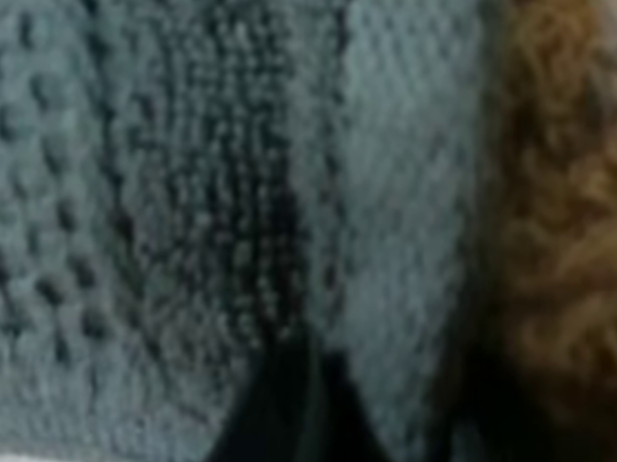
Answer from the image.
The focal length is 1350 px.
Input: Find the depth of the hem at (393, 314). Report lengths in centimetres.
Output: 9.9 cm, roughly.
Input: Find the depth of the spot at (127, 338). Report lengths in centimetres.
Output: 13.1 cm, roughly.
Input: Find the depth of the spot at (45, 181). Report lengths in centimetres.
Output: 13.0 cm, roughly.
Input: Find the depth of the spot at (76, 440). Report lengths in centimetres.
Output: 14.0 cm, roughly.
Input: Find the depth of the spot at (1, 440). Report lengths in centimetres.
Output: 14.6 cm, roughly.
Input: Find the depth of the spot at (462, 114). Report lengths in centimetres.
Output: 9.5 cm, roughly.
